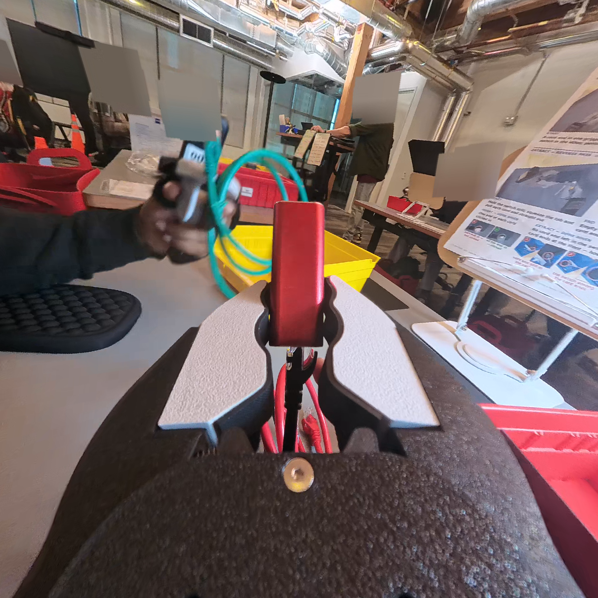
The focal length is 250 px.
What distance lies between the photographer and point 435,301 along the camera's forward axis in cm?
244.9

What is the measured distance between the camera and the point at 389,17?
3313mm

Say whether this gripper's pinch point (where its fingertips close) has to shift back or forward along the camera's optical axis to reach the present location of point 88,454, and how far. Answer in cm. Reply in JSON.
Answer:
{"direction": "back", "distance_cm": 8.8}

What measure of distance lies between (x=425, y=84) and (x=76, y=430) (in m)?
5.987

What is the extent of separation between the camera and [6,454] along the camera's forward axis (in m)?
0.202

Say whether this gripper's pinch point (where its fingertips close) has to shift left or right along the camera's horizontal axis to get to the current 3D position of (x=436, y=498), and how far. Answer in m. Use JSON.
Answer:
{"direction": "right", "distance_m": 0.026}

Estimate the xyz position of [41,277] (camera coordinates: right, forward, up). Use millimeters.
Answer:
(-340, 332, 28)

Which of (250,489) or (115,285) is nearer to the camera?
(250,489)

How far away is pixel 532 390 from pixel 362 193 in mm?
3686

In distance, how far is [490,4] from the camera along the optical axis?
102.84 inches

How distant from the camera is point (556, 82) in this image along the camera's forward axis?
333.4 centimetres

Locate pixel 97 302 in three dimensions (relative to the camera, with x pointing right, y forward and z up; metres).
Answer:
(-0.281, 0.351, -0.005)

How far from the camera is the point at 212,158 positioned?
0.701ft

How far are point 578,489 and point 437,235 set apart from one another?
5.462ft

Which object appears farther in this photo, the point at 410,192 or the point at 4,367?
the point at 410,192

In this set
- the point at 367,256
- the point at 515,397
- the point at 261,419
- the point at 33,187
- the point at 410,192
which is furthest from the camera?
the point at 410,192

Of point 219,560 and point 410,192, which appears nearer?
point 219,560

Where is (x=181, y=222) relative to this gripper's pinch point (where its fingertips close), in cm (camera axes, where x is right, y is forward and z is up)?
(-13.5, 14.5, 7.9)

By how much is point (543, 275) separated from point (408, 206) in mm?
1987

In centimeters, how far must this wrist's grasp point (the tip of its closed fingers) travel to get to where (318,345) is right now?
4.7

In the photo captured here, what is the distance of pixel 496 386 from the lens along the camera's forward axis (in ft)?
1.348

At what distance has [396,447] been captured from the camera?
6.0cm

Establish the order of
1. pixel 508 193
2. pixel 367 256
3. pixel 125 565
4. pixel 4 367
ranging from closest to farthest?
pixel 125 565 < pixel 4 367 < pixel 508 193 < pixel 367 256

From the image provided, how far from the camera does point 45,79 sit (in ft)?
12.034

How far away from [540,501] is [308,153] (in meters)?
3.304

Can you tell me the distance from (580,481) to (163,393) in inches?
18.43

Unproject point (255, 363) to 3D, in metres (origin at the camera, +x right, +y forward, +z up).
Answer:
(-0.014, 0.079, -0.020)
